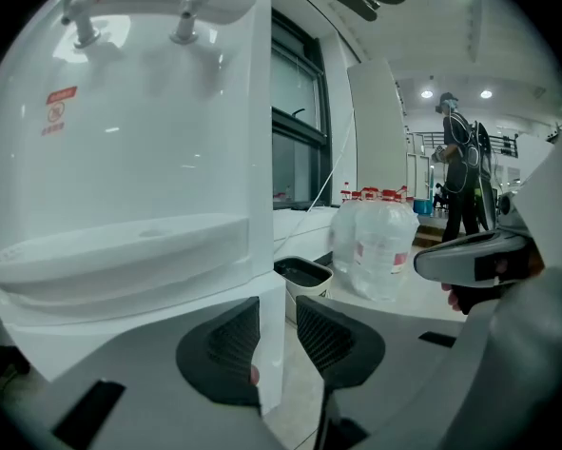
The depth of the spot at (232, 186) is 11.3 centimeters.
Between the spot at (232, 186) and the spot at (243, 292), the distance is 9.3 centimeters.
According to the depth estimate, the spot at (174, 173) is 9.6 centimeters from the camera.
